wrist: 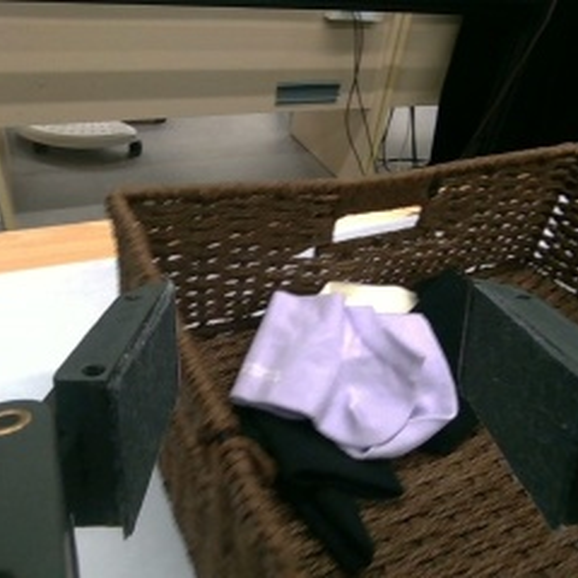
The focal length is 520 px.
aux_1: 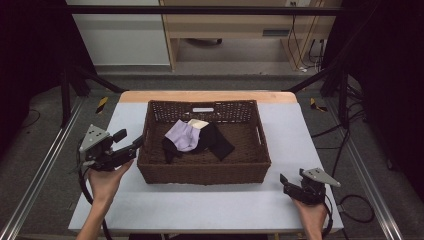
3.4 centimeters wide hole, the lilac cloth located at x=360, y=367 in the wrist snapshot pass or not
No.
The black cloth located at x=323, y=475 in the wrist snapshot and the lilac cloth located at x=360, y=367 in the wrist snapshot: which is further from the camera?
lilac cloth
